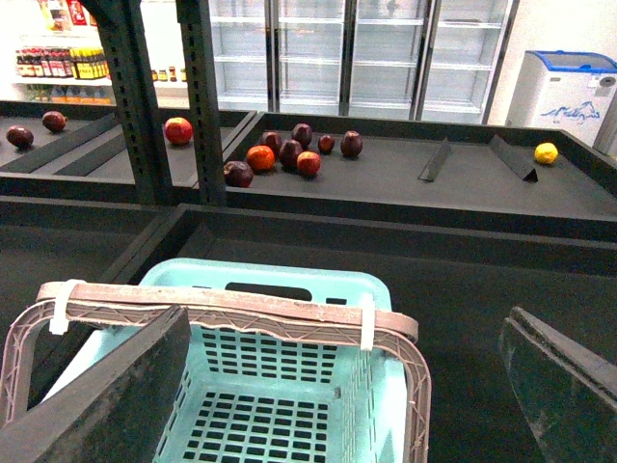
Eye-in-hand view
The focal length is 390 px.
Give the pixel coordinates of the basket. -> (288, 385)
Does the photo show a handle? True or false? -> True
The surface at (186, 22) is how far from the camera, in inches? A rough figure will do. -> 26 inches
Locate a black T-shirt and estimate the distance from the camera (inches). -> Can't see any black T-shirt
